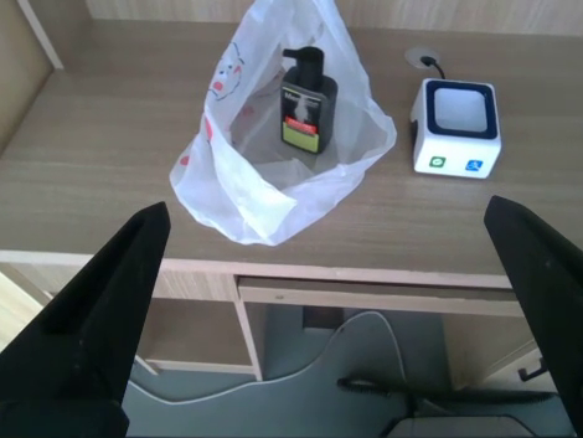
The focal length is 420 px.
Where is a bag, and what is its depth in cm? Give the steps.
Pixel: (256, 186)
Opposite edges: (211, 81), (367, 167)
Size in the image = √((367 − 211)² + (167 − 81)²) = 178 px
Physical size ≈ 18.8 cm
Depth = focal length × physical size / size in the image = 420 × 18.8 / 178 = 44.4 cm
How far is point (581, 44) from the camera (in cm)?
68.8
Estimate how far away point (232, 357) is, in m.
0.99
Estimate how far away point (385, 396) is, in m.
1.04
